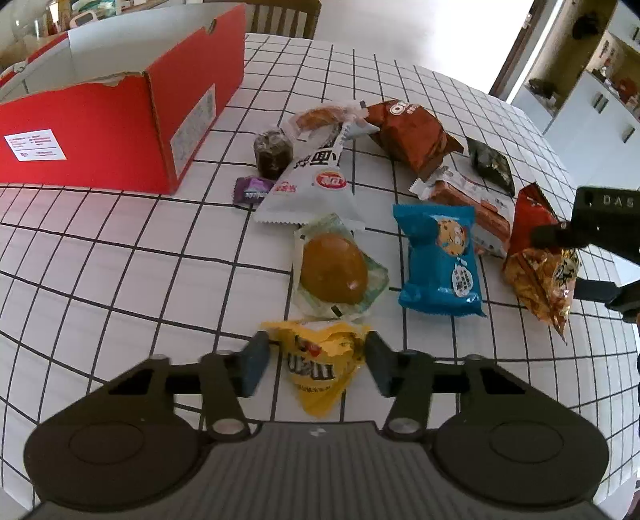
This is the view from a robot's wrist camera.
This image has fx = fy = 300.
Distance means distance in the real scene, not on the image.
range the spot at <487, 67> to the spot at <135, 477>:
138.6 cm
farther from lens, the spot at <280, 385> or the spot at <508, 64>:
the spot at <508, 64>
the spot at <559, 343> distance to camera:
19.4 cm
farther target (the spot at <327, 305>, the spot at <135, 477>):
the spot at <327, 305>
